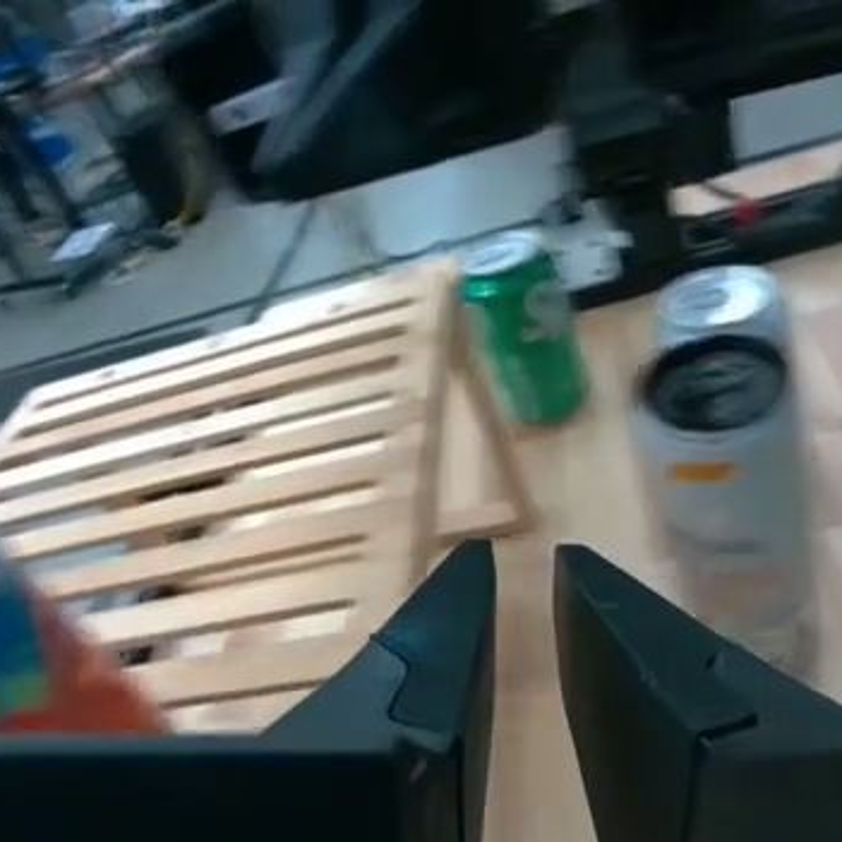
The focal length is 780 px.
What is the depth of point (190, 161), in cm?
408.9
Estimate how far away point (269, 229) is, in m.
3.66
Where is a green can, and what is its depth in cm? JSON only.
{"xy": [512, 291], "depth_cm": 47.2}
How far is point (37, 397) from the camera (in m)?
0.43
